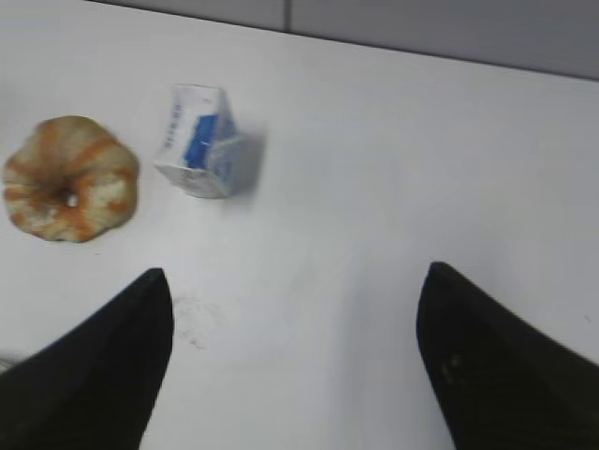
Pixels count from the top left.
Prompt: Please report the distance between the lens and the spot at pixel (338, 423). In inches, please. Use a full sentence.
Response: The distance between the lens and the spot at pixel (338, 423) is 15.1 in.

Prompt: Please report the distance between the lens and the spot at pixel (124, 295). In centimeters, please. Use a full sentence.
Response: The z-distance from the camera to the spot at pixel (124, 295) is 10.0 cm.

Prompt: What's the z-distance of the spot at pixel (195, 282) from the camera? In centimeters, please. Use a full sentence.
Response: The distance from the camera to the spot at pixel (195, 282) is 40.1 cm.

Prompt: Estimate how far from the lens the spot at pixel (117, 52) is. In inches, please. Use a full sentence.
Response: The spot at pixel (117, 52) lies at roughly 17.0 in from the camera.

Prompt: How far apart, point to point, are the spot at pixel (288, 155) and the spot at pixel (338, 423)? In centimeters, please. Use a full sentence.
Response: Between the spot at pixel (288, 155) and the spot at pixel (338, 423), the distance is 23.1 cm.

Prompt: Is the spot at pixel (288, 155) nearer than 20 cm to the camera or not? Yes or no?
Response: No.

